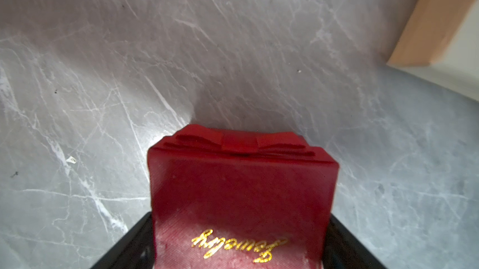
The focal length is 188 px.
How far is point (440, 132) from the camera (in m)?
0.12
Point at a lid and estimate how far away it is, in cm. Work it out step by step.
Position in the image: (242, 182)
Edge pixels: (151, 204), (332, 204)
Span in pixels = 332 − 151 = 181 px
Actual span ≈ 8.0 cm
Distance from the camera = focal length × actual span ÷ span in pixels = 188 × 8.0 ÷ 181 = 8.3 cm
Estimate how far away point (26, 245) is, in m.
0.17
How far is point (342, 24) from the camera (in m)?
0.11
